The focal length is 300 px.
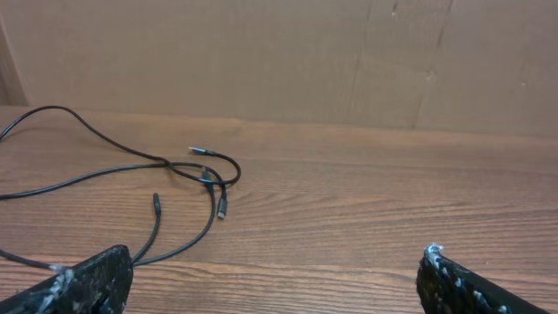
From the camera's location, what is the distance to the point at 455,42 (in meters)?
0.553

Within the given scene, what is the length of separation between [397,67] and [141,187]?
50.3cm

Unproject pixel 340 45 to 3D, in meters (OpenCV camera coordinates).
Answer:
(0.115, -0.210, 0.556)

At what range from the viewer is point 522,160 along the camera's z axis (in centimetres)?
53.5

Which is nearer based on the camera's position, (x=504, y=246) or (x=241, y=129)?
(x=504, y=246)

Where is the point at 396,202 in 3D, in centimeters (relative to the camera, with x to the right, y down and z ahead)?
(16.1, 6.2, 40.3)

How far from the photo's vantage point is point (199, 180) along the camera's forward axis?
0.399m

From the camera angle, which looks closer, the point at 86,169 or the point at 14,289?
the point at 14,289

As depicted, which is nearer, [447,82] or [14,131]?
[14,131]

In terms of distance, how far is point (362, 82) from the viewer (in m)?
0.589

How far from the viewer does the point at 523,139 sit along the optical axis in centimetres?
61.9

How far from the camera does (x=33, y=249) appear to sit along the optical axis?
295 millimetres

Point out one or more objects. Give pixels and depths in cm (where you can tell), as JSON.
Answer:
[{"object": "cables", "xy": [183, 167]}, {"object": "brown cardboard wall", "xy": [278, 55], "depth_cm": 56.4}]

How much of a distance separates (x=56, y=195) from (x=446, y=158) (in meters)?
0.603

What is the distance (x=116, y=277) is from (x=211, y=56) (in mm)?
536

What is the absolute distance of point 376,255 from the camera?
1.042 ft

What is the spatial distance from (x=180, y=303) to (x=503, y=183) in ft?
1.627

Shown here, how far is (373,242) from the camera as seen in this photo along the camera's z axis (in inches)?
13.13
